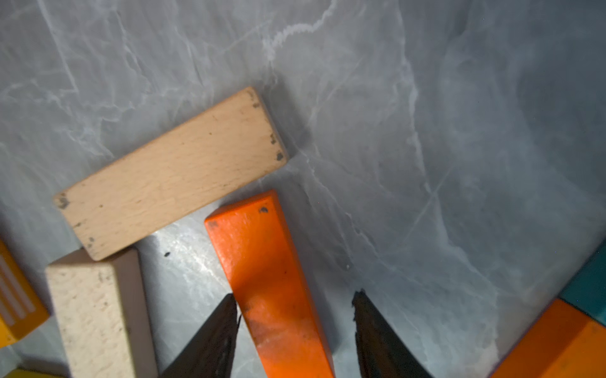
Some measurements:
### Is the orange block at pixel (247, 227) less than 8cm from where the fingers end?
Yes.

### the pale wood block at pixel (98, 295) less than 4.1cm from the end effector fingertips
No.

